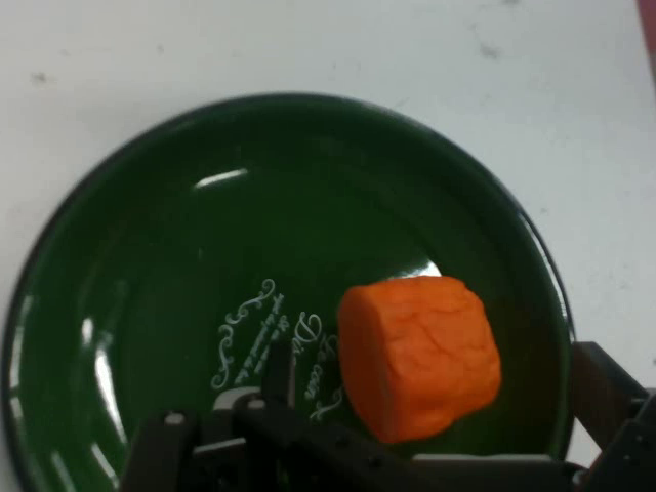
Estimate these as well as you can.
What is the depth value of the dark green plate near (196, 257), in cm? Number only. 28.1
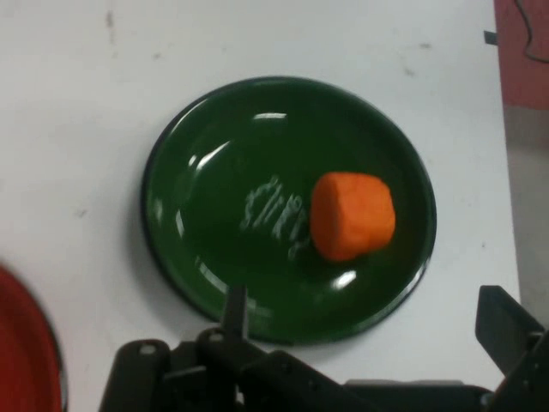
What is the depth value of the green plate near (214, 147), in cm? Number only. 42.4
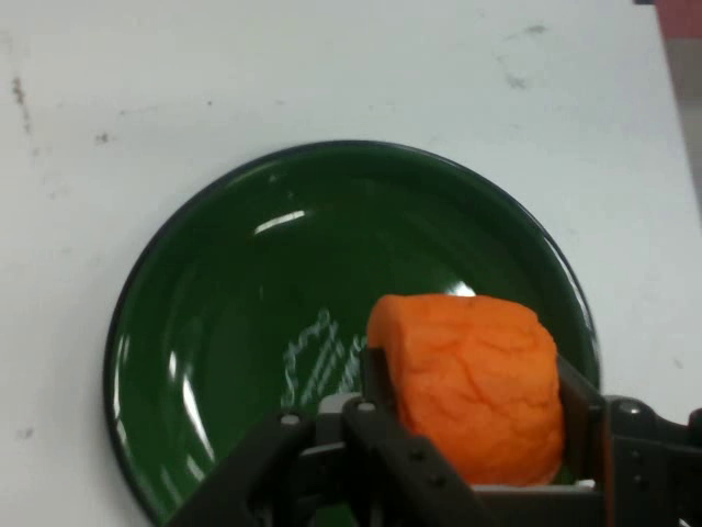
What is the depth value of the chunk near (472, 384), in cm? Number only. 15.0
